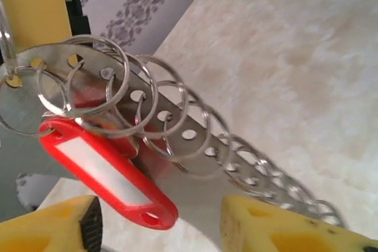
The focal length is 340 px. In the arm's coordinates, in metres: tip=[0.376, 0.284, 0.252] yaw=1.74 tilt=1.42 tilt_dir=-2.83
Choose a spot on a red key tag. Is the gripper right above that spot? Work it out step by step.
Red key tag: at (108, 175)
Spot straight below the gripper: (160, 213)
Error right in the picture: about -0.005 m
Error up in the picture: about 0.006 m
Picture right, in the arm's axes = (cos(yaw), sin(yaw)) = (cos(1.74), sin(1.74)) = (-0.168, 0.986)
Picture up, in the arm's axes = (-sin(yaw), cos(yaw)) = (-0.986, -0.168)
Move = error right * picture right + error up * picture up = -0.005 * (-0.168, 0.986) + 0.006 * (-0.986, -0.168) = (-0.005, -0.006) m
New position = tip + move = (0.376, 0.284) + (-0.005, -0.006) = (0.371, 0.278) m
Length of the move = sqrt((-0.005)^2 + (-0.006)^2) = 0.008 m
Lined up (within 0.02 m)? 0.008 < 0.02, so yes
